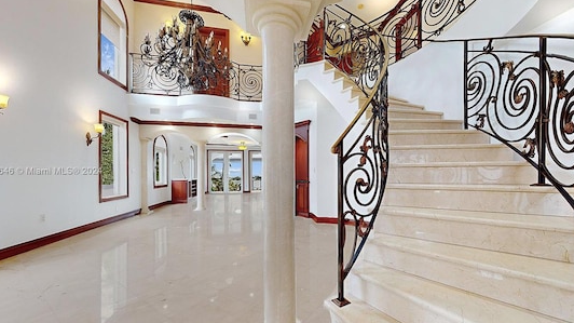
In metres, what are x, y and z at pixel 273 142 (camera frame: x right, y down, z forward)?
(-0.07, -0.11, 1.57)

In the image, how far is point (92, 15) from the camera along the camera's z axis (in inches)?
223

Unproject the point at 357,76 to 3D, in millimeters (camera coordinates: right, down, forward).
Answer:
(1248, -1467, 4442)

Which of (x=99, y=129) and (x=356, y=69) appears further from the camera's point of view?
(x=99, y=129)

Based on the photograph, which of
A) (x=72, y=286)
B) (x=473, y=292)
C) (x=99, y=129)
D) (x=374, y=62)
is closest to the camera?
(x=473, y=292)

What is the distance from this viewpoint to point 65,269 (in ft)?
10.4

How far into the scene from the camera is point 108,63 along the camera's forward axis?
260 inches

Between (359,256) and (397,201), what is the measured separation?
569mm

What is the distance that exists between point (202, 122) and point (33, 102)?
3.77 meters

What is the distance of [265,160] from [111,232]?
4845mm

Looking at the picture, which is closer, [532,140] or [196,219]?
[532,140]

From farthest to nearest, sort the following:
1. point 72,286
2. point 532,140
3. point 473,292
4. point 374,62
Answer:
point 374,62, point 72,286, point 532,140, point 473,292

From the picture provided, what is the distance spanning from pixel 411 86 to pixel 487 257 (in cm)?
350

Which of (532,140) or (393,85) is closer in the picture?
(532,140)

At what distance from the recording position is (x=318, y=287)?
246 centimetres

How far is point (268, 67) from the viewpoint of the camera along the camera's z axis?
5.29 feet

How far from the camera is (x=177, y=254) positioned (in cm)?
364

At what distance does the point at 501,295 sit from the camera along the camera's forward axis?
4.08ft

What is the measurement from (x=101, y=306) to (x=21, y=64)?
3.72 metres

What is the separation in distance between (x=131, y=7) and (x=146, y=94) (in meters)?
2.76

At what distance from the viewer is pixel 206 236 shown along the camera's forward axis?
185 inches

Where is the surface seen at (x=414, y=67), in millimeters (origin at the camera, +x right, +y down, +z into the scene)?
(2128, -1543, 4155)

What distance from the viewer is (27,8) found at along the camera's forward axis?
4.17m
